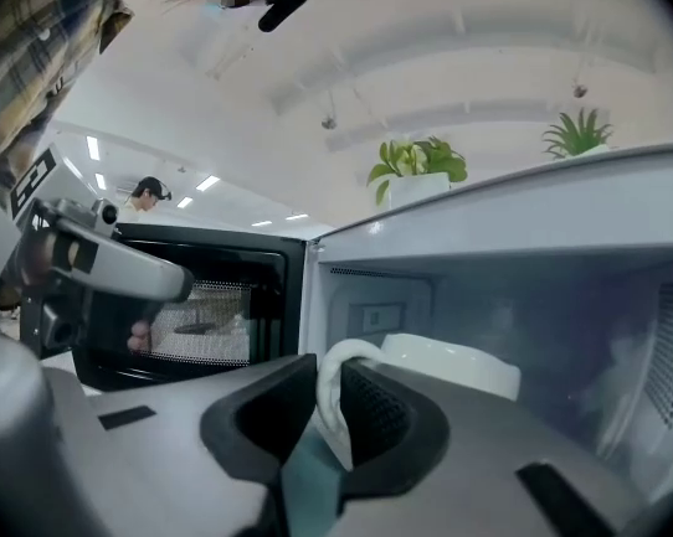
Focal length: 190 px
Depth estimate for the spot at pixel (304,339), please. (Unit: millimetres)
approx. 225 millimetres
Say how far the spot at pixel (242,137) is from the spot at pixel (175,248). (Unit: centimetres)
approx. 298.5 centimetres
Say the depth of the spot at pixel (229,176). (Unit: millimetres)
approx. 2218 millimetres
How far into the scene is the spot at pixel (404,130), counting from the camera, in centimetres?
approx. 279.7 centimetres
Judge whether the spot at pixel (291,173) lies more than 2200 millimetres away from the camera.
yes
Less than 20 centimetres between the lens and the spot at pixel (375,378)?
yes
